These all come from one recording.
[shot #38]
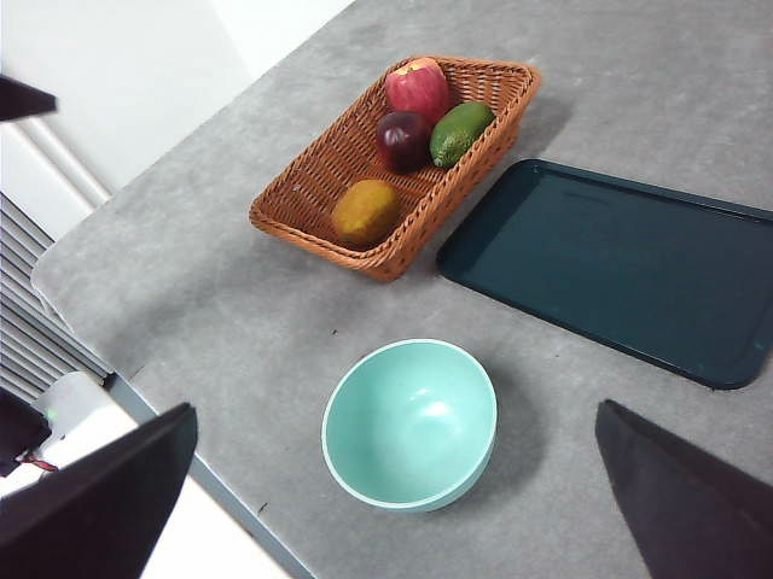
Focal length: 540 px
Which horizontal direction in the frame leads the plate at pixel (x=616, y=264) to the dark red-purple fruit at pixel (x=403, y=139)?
left

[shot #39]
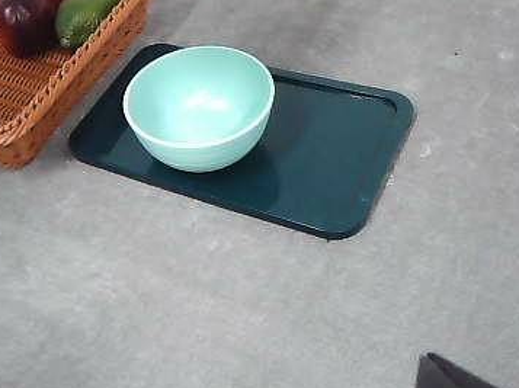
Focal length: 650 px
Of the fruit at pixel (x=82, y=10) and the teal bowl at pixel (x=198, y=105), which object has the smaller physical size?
the fruit

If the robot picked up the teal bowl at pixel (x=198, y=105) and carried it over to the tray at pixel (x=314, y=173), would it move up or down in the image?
down

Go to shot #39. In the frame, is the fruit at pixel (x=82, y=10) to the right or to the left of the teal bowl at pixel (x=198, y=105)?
left

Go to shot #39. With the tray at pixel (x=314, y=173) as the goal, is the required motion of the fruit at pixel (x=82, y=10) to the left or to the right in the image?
right

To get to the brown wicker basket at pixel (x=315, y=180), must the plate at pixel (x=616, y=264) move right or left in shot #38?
left

